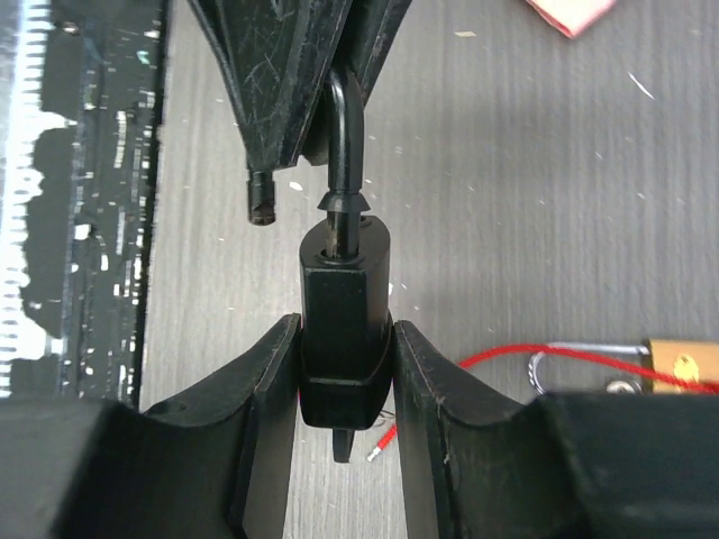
What's the range from the camera to the spot at pixel (x=458, y=515)? Report lengths in centimetres. Roughly is fine.
Answer:
about 7 cm
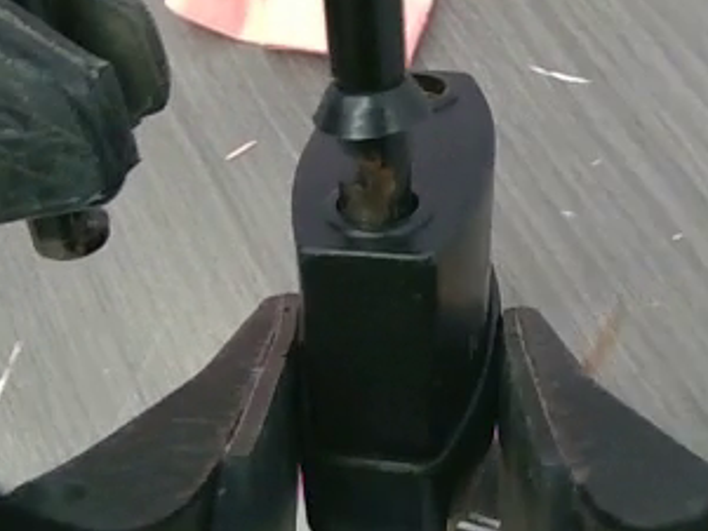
What's the range from the camera to the spot at pixel (x=433, y=278)? Report lengths in centimetres. Roughly is fine.
Answer:
about 11 cm
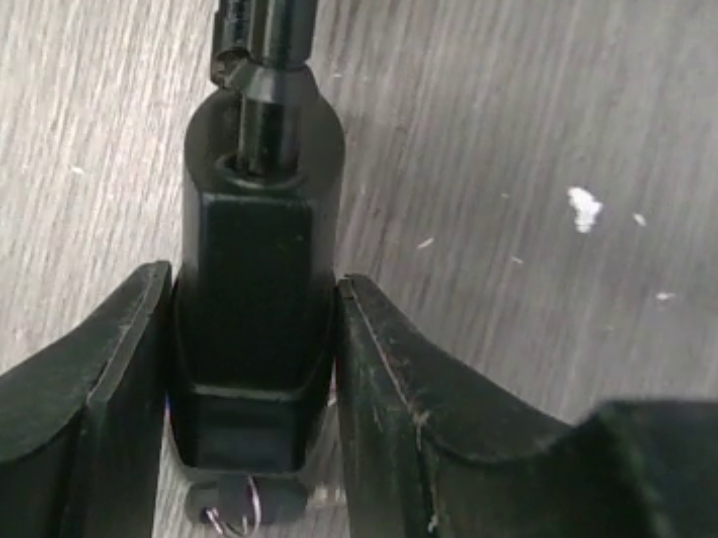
What's the range from the camera to the spot at pixel (x=237, y=441)? Report lengths in centimetres. Roughly is fine.
Answer:
about 12 cm
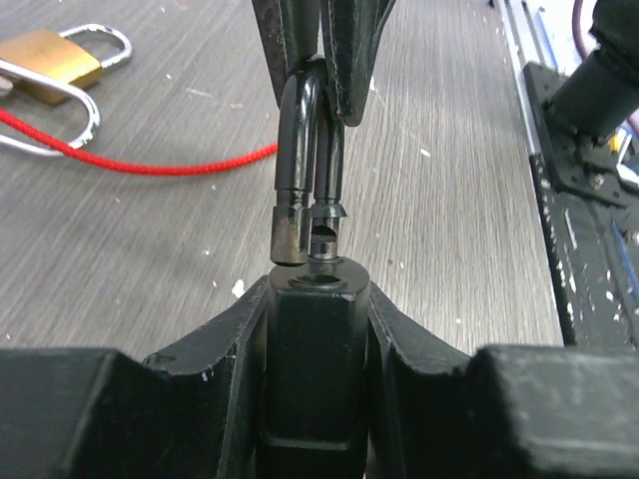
What's the range from the camera to the spot at pixel (x=413, y=266)? Report lengths in centimetres. Roughly is fine.
Answer:
about 24 cm
